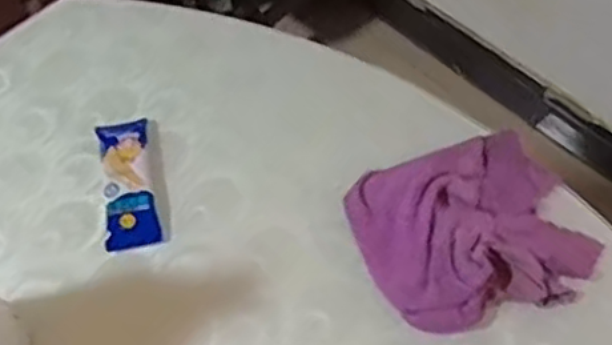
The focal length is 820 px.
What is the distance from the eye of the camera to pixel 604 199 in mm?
1511

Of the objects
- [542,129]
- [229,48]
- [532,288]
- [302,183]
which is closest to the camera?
[532,288]

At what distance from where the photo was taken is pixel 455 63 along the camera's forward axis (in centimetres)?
164.8

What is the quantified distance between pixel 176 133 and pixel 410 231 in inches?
8.85

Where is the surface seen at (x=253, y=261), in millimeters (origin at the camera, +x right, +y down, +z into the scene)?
(-40, 69, 645)

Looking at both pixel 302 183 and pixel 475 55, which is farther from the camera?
pixel 475 55

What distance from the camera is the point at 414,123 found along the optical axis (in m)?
0.696

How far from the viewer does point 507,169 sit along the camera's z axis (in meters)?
0.659

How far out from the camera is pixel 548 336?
1.955ft

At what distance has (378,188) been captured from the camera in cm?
65.5

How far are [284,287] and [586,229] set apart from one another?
242 millimetres

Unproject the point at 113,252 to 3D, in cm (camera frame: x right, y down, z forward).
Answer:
(-14.8, 6.2, 65.6)

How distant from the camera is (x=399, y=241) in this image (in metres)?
0.632

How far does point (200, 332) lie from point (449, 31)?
1127mm

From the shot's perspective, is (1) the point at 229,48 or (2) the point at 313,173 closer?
(2) the point at 313,173

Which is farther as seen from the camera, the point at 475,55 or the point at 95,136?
the point at 475,55

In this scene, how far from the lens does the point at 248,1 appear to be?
1.559 meters

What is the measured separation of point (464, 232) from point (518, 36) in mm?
929

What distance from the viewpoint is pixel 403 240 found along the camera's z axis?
0.631 m

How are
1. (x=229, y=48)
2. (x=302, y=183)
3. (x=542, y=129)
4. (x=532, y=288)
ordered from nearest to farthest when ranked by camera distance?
(x=532, y=288)
(x=302, y=183)
(x=229, y=48)
(x=542, y=129)

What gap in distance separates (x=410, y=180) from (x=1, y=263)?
32.7 centimetres

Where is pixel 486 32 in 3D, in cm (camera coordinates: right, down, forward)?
(34.1, -26.5, 152.6)

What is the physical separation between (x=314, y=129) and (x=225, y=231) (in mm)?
112
